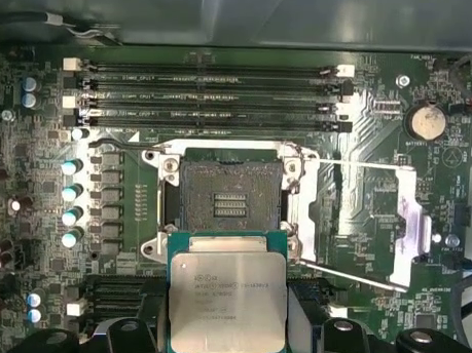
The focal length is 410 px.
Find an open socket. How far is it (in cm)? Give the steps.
Location: (225, 190)
Opposite edges: (181, 196), (279, 197)
Apparent size = sqrt((279 - 181)^2 + (197 - 196)^2) = 98 px
Physical size: about 5.6 cm
Depth = focal length * physical size / apparent size = 410 * 5.6 / 98 = 23.4 cm
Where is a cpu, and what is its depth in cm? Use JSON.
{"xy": [227, 303], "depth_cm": 14.3}
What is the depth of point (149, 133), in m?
0.234
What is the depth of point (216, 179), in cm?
23.4
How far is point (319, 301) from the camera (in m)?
0.128
